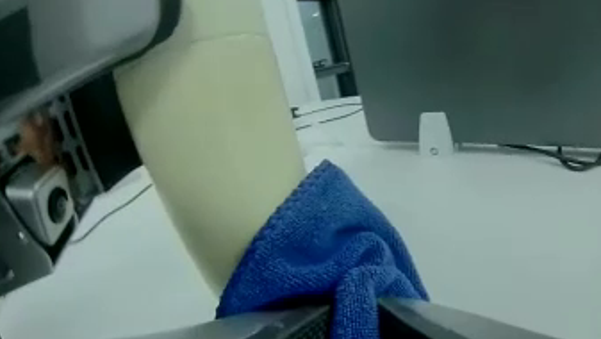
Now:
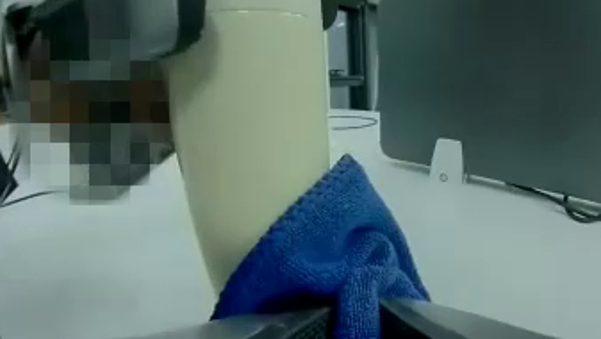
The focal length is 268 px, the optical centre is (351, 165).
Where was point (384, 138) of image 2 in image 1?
[369, 123]
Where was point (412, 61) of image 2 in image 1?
[382, 40]
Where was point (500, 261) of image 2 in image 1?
[497, 226]
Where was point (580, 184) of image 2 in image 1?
[572, 134]
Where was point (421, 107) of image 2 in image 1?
[399, 85]
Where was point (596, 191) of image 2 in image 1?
[588, 138]
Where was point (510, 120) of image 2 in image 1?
[490, 81]
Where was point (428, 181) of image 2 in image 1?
[419, 157]
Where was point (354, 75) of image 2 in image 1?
[338, 63]
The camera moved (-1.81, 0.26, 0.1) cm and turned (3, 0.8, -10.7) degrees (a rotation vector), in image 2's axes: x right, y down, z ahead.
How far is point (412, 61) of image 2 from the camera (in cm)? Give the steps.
In image 1: (382, 40)
Lens distortion: too large to triangulate
Depth by eye ≈ 34.6 cm
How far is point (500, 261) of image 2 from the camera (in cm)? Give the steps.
In image 1: (497, 226)
Lens distortion: too large to triangulate
Depth by eye ≈ 19.4 cm
